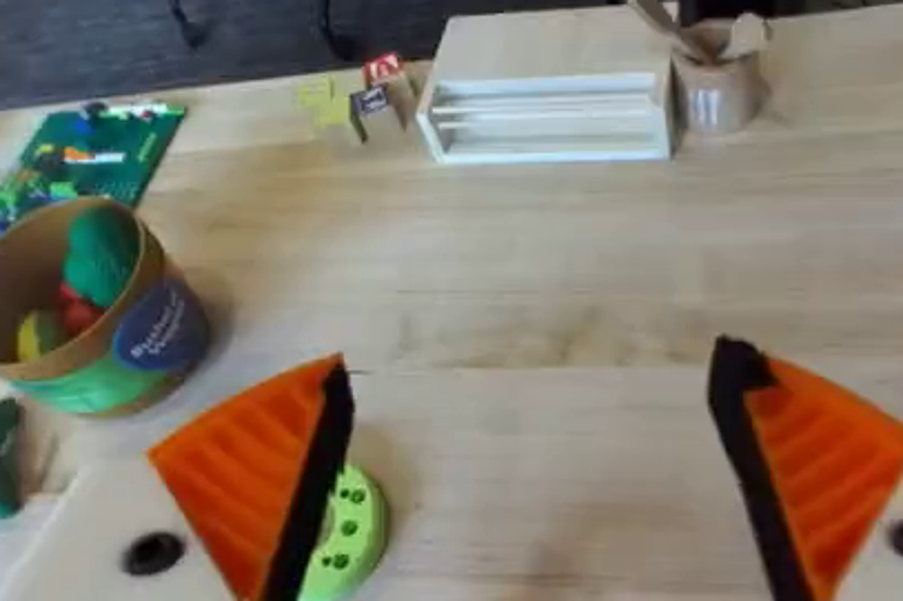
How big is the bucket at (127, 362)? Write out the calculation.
Physical size ≈ 16.0 cm
Edges: (6, 232), (146, 406)
Apparent size = sqrt((146 - 6)^2 + (406 - 232)^2) = 223 px
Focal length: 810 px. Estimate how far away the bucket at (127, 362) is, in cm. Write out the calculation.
Distance from the camera = focal length * physical size / apparent size = 810 * 16.0 / 223 = 58.1 cm
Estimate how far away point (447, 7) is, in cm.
218.1
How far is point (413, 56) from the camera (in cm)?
209.6
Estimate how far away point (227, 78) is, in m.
2.24
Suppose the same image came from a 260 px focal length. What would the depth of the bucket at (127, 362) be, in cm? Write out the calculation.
Distance from the camera = focal length * physical size / apparent size = 260 * 16.0 / 223 = 18.7 cm
